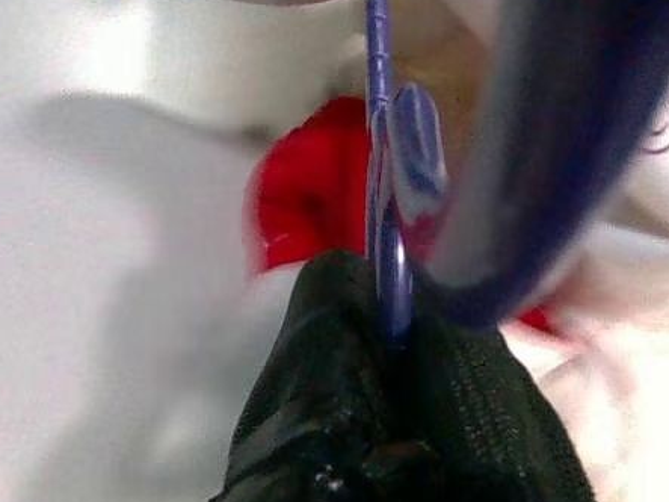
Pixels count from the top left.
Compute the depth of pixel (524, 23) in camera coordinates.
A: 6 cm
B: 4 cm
A

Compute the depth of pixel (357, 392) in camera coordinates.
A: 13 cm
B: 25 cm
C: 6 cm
C

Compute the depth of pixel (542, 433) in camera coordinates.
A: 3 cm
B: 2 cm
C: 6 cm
C

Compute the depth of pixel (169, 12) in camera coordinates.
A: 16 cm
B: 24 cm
B

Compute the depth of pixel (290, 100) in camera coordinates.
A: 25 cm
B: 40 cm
A

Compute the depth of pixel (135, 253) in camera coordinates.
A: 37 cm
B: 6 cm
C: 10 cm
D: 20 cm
D

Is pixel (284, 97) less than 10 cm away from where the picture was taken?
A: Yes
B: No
B

